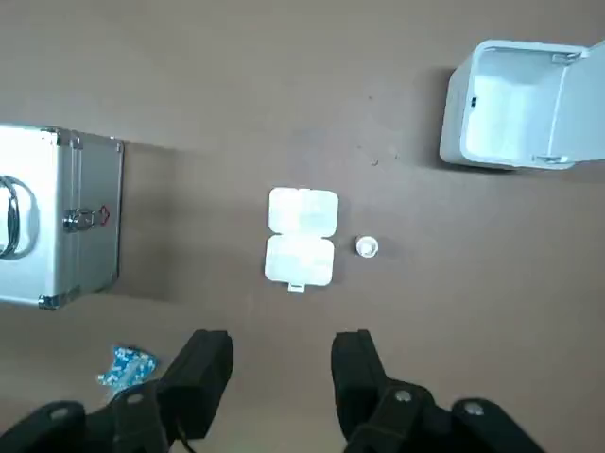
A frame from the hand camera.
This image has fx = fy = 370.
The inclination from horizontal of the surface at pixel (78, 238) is 90 degrees.
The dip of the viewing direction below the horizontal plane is 81 degrees.
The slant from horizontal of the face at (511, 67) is 83 degrees.
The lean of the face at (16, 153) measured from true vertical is 89 degrees.
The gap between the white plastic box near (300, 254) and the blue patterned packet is 262 mm.
